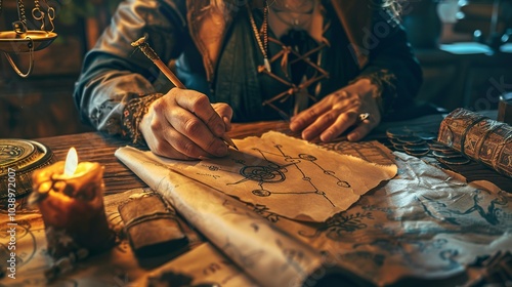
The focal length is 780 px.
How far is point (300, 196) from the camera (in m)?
0.89
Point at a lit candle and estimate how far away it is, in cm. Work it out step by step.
Location: (72, 206)
Edge pixels: (70, 149), (82, 253)
Apparent size = sqrt((82 - 70)^2 + (253 - 149)^2) = 105 px
Physical size ≈ 10.5 cm
Distance = focal length * physical size / apparent size = 780 * 10.5 / 105 = 78.0 cm
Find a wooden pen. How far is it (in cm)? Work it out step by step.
Location: (168, 73)
Edge pixels: (138, 39), (237, 150)
Apparent size = sqrt((237 - 138)^2 + (150 - 39)^2) = 149 px
Physical size ≈ 17.5 cm
Distance = focal length * physical size / apparent size = 780 * 17.5 / 149 = 91.6 cm
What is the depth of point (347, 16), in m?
1.29
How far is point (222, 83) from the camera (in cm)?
130.0
